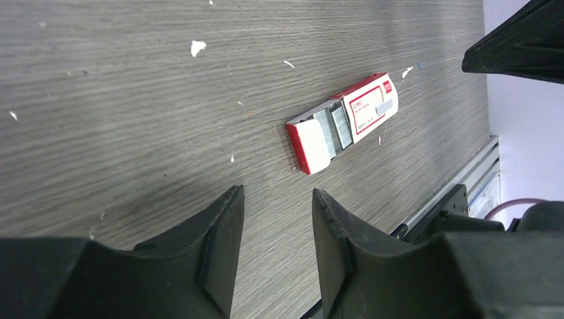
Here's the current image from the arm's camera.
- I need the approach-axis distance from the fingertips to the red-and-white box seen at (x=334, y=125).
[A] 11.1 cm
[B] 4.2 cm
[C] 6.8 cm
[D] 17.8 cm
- [C]
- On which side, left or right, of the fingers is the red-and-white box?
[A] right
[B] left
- [A]
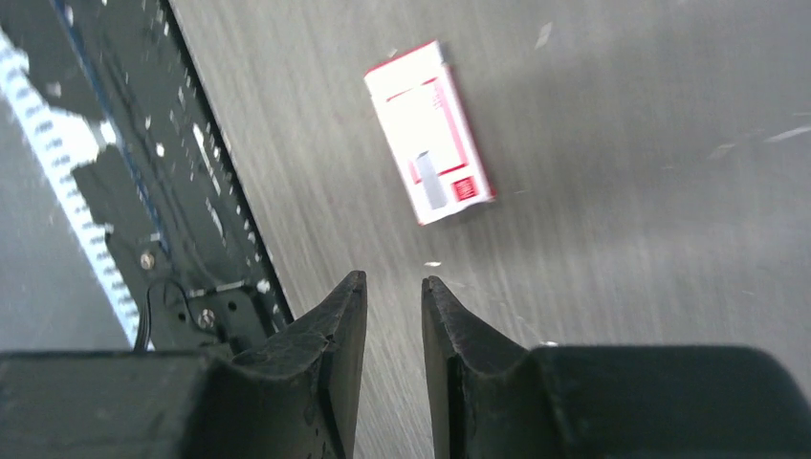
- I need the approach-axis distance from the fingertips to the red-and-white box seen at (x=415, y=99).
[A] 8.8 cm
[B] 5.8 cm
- [A]
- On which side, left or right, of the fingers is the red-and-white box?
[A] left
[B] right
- [B]
